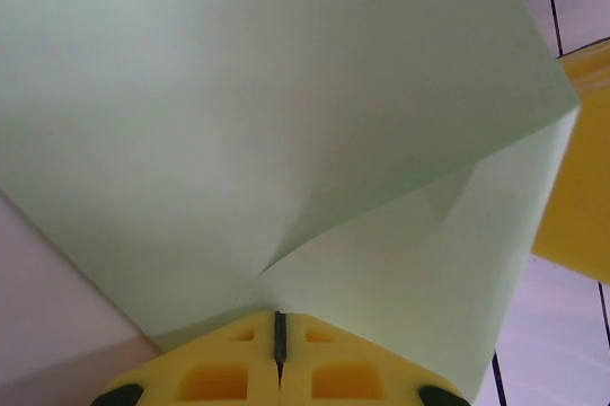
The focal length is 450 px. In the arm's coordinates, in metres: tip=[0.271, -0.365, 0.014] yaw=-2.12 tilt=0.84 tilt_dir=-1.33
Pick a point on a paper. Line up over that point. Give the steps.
Paper: pixel (194, 86)
Spot straight below the gripper: (271, 333)
Offset right in the picture: about -0.020 m
Offset up in the picture: about 0.051 m
Picture right, in the arm's axes = (cos(yaw), sin(yaw)) = (cos(-2.12), sin(-2.12)) = (-0.522, -0.853)
Picture up, in the arm's axes = (-sin(yaw), cos(yaw)) = (0.853, -0.522)
Move = offset right * picture right + offset up * picture up = -0.020 * (-0.522, -0.853) + 0.051 * (0.853, -0.522) = (0.054, -0.010) m
New position = tip + move = (0.271, -0.365) + (0.054, -0.010) = (0.325, -0.375) m
Length of the move = sqrt(0.054^2 + (-0.010)^2) = 0.055 m
Lined up to begin with (within 0.02 m)? 0.055 >= 0.02, so no
